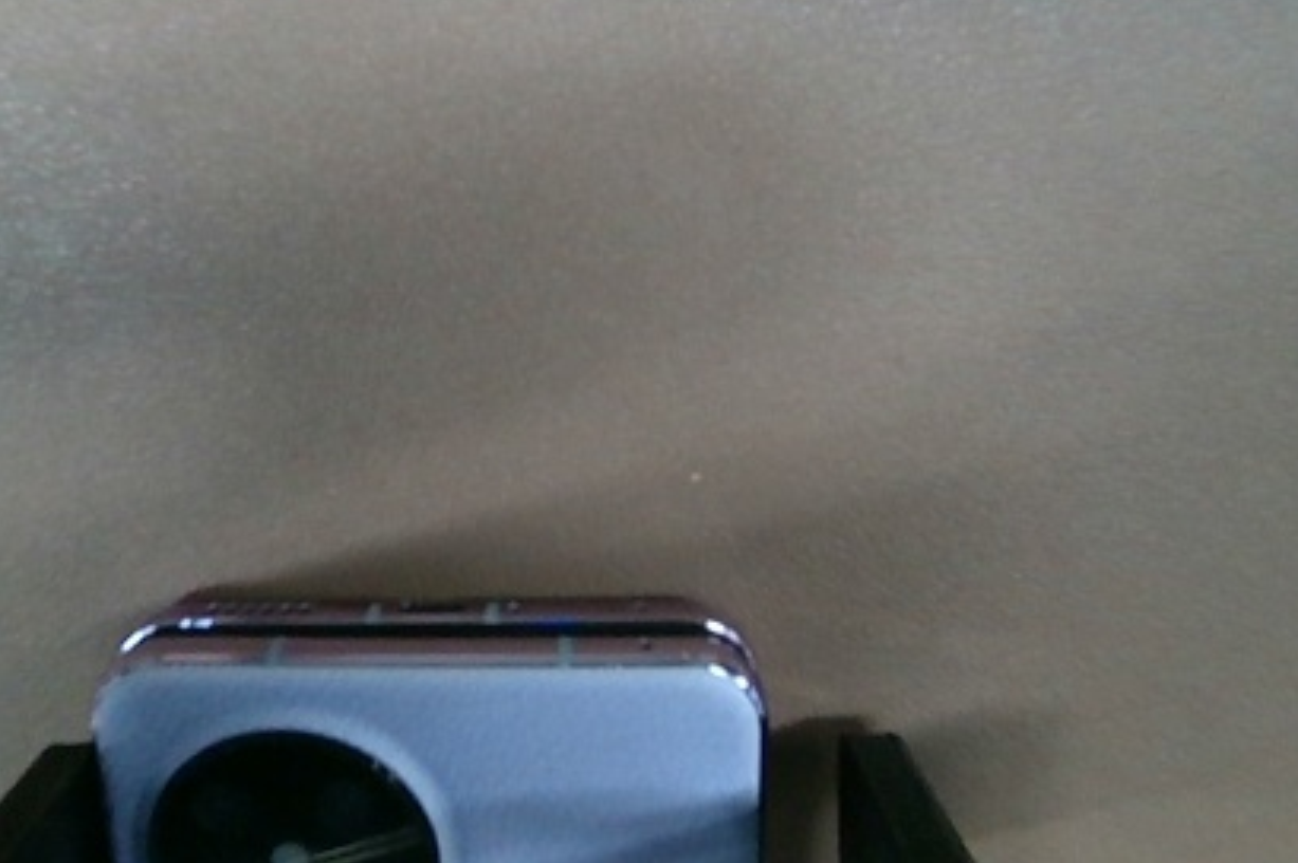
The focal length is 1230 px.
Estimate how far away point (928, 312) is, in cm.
13.3
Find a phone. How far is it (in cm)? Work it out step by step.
Pixel: (430, 832)
Opposite edges: (112, 831), (756, 831)
Span in the image = 756 - 112 = 644 px
Physical span: about 7.1 cm
Distance from the camera = focal length * physical span / span in the image = 1230 * 7.1 / 644 = 13.6 cm
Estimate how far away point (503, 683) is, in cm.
13.0
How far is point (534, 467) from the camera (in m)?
0.14
